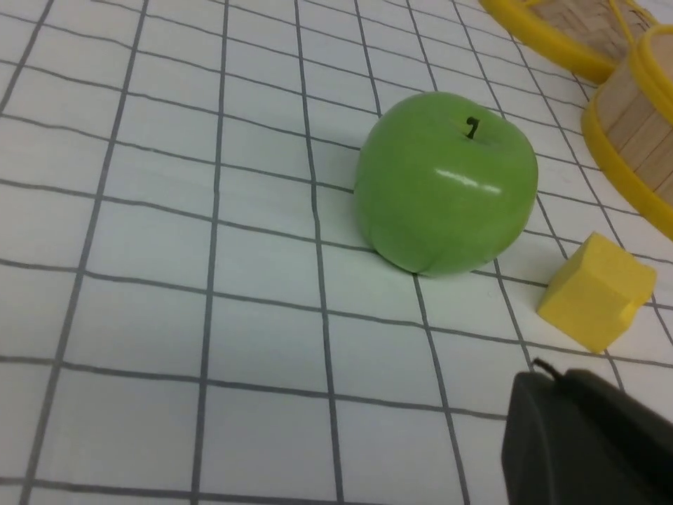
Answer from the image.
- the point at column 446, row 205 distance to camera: 254mm
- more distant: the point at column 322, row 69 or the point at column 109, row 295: the point at column 322, row 69
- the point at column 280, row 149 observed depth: 320mm
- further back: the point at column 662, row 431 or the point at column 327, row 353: the point at column 327, row 353
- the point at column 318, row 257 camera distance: 276mm
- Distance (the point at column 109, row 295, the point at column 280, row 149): 129mm
